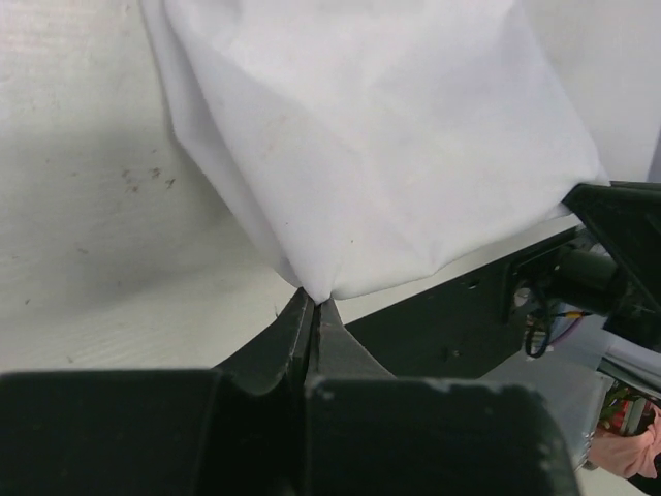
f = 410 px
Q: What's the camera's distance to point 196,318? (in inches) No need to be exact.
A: Roughly 8 inches.
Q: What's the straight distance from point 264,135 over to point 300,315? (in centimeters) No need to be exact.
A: Roughly 8 centimeters.
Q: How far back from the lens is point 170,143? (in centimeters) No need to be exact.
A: Roughly 18 centimeters.
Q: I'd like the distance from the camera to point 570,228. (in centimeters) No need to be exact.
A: Roughly 46 centimeters.
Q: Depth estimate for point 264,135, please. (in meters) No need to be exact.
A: Roughly 0.16 meters.
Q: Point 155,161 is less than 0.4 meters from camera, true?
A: Yes.
